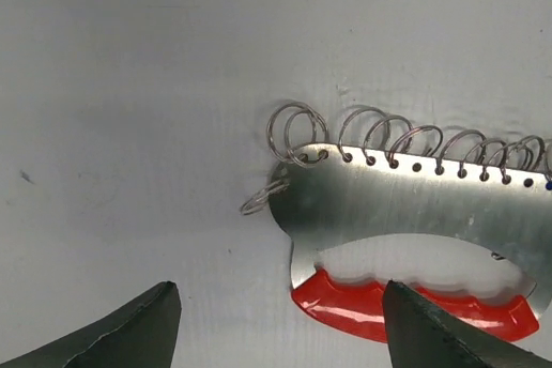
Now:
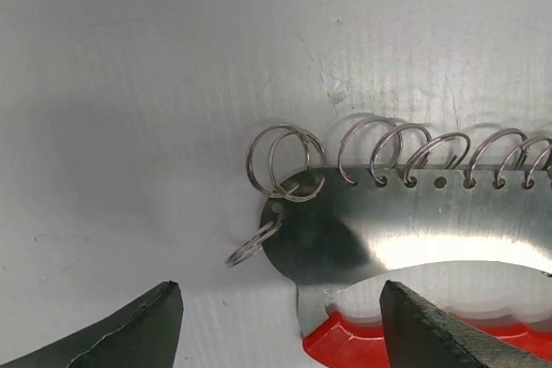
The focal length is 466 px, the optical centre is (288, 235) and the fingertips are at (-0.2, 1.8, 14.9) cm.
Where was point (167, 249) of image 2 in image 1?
[190, 195]
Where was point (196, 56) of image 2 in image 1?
[236, 42]
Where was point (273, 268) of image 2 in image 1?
[275, 223]
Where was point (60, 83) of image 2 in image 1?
[122, 51]
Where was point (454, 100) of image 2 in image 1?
[433, 104]
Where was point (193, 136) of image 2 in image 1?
[224, 105]
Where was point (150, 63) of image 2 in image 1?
[199, 43]
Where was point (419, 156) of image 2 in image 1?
[402, 141]
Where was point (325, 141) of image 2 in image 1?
[330, 123]
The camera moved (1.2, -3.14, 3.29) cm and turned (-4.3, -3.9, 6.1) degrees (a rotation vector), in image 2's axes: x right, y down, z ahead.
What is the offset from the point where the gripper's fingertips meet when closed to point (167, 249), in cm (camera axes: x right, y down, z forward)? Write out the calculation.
Same point in image 1: (190, 195)
Lens distortion: small
Without the rotation = (190, 195) rotated by (4.3, 3.9, -6.1) degrees = (216, 169)
Shift in y = 169 − 249 = -80 px
Pixels from centre = 169 − 235 = -66 px
Depth = (focal length × move down − pixels from centre × move ahead) ÷ shift = (466 × (-3.14) − (-66) × 3.29) ÷ (-80) = (-1463.24 − (-217.14)) ÷ (-80) = -1246.1 ÷ (-80) = 15.6 cm
Right of the camera = (x − centre x) × depth ÷ focal length = (167 − 288) × 15.6 ÷ 466 = -4.1 cm
Down from the camera = (y − centre y) × depth ÷ focal length = (249 − 235) × 15.6 ÷ 466 = 0.5 cm
Offset = (right, down, depth) − fingertips = (-4.1, 0.5, 15.6) − (-0.2, 1.8, 14.9) = (-3.9, -1.3, 0.7) cm
Between the fingers? maybe
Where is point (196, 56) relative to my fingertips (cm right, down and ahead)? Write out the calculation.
Same point in image 1: (236, 42)
Lens distortion: small
Without the rotation = (236, 42) rotated by (4.3, 3.9, -6.1) degrees = (244, 6)
Shift in y = 6 − 56 = -50 px
Pixels from centre = 6 − 235 = -229 px
Depth = (focal length × move down − pixels from centre × move ahead) ÷ shift = (466 × (-3.14) − (-229) × 3.29) ÷ (-50) = (-1463.24 − (-753.41)) ÷ (-50) = -709.83 ÷ (-50) = 14.2 cm
Right of the camera = (x − centre x) × depth ÷ focal length = (196 − 288) × 14.2 ÷ 466 = -2.8 cm
Down from the camera = (y − centre y) × depth ÷ focal length = (56 − 235) × 14.2 ÷ 466 = -5.5 cm
Offset = (right, down, depth) − fingertips = (-2.8, -5.5, 14.2) − (-0.2, 1.8, 14.9) = (-2.6, -7.3, -0.7) cm
Between the fingers? no
